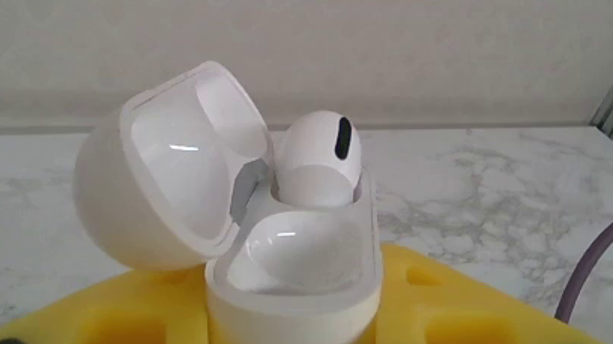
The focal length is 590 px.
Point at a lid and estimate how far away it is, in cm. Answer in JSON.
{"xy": [173, 170], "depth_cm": 7.1}
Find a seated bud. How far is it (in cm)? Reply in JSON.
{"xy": [319, 159], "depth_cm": 9.2}
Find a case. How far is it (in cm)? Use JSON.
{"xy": [293, 334], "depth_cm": 6.3}
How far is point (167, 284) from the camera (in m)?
0.073
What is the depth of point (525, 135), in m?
0.801
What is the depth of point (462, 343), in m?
0.069
